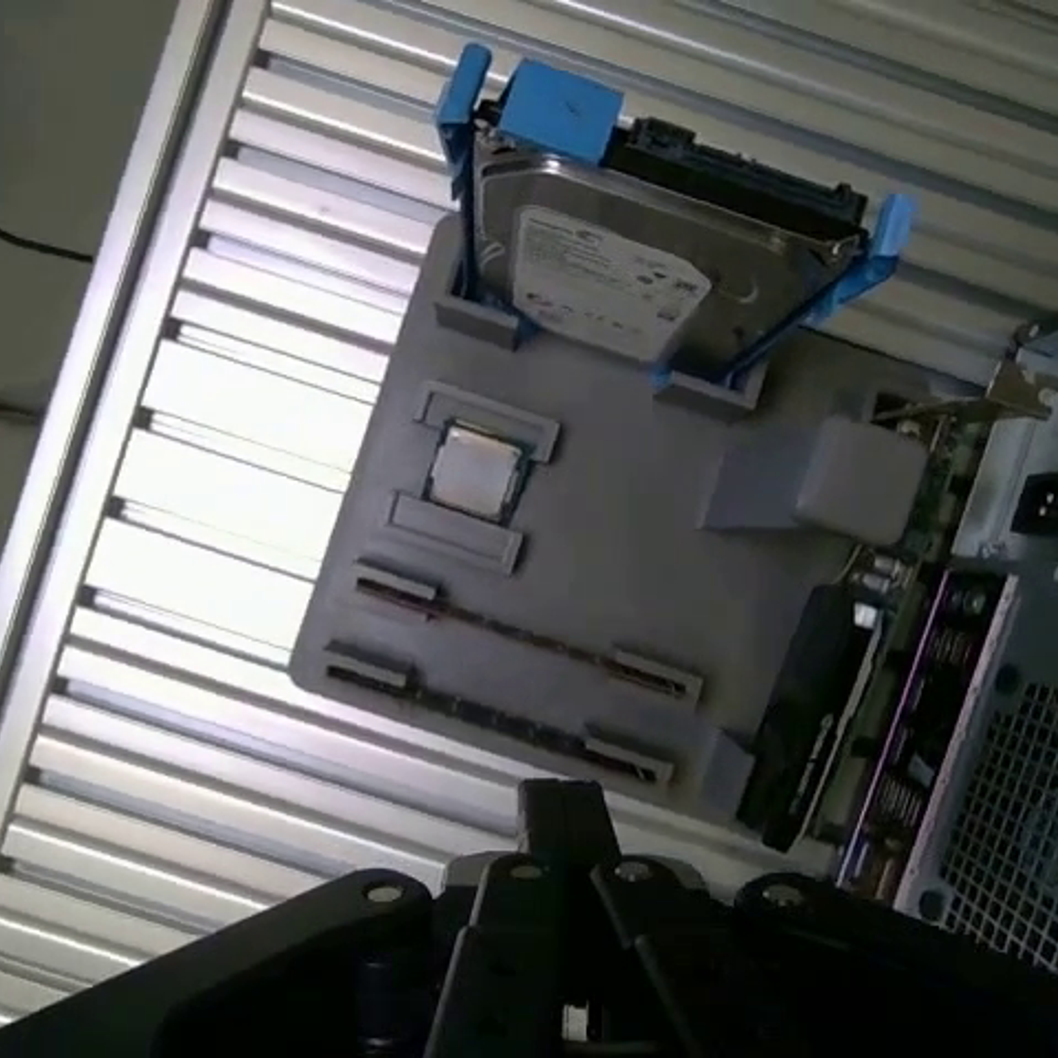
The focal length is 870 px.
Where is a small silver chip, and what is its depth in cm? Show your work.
Pixel: (472, 468)
Edges: (435, 459), (516, 488)
Span in pixels = sqrt((516 - 435)**2 + (488 - 459)**2) = 86 px
Real span ~ 3.4 cm
Depth = focal length * real span / span in pixels = 870 * 3.4 / 86 = 34.4 cm
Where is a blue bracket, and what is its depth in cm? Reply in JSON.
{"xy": [560, 111], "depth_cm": 20.4}
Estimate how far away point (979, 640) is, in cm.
31.9
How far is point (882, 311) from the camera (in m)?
0.366
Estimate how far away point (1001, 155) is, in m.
0.366
